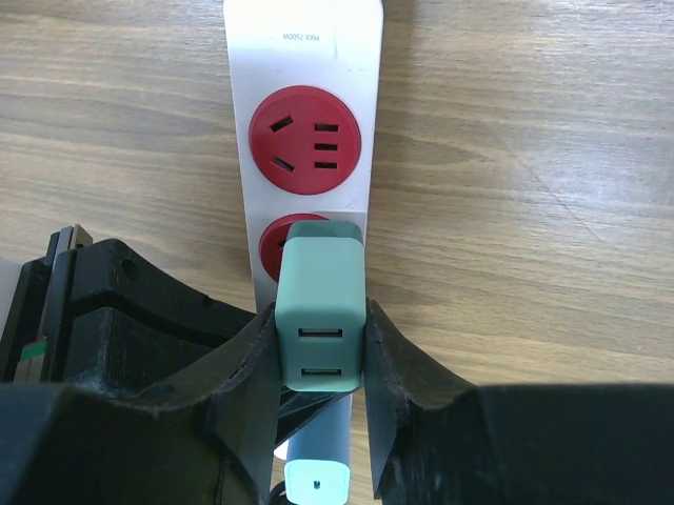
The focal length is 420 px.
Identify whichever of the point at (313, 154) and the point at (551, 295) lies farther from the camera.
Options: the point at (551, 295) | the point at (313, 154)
the point at (551, 295)
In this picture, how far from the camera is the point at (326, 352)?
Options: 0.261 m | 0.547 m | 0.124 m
0.124 m
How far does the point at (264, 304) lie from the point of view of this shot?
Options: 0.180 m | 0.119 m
0.180 m
